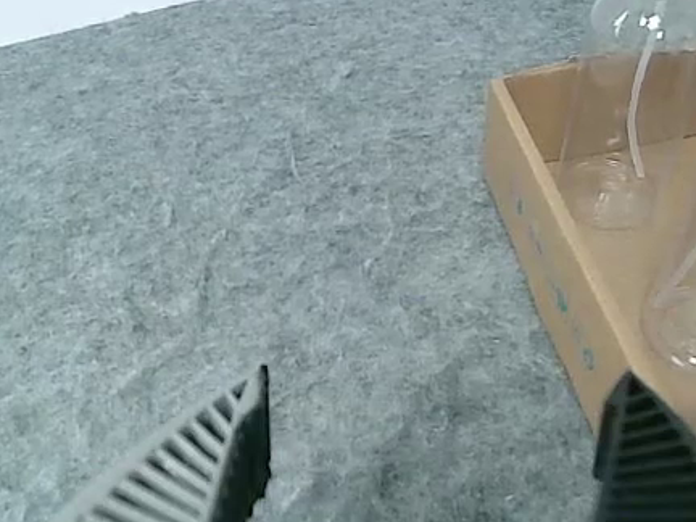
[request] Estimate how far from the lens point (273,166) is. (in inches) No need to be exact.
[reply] 14
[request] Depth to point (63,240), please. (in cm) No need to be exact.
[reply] 33
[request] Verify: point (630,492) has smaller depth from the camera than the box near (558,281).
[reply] Yes.
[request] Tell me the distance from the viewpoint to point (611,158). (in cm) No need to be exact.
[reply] 30
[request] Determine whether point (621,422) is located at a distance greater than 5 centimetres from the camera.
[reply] Yes.
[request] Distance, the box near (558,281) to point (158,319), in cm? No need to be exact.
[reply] 16
